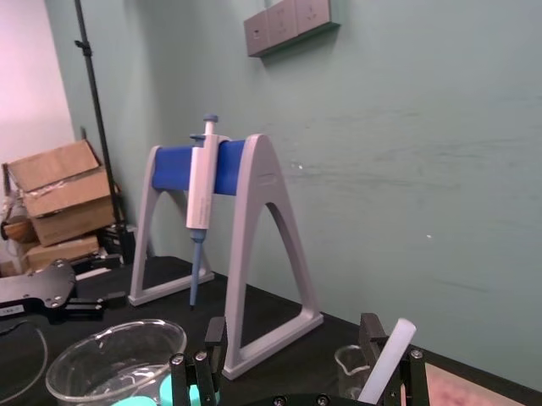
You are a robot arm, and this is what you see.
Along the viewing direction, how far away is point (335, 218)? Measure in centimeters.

78.7 cm.

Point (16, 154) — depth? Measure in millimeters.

2048 mm.

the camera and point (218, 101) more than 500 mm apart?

Yes.

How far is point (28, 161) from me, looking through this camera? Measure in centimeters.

153.4 cm.

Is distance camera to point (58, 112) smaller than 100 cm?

No.

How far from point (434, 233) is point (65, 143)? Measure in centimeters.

235.9 cm.

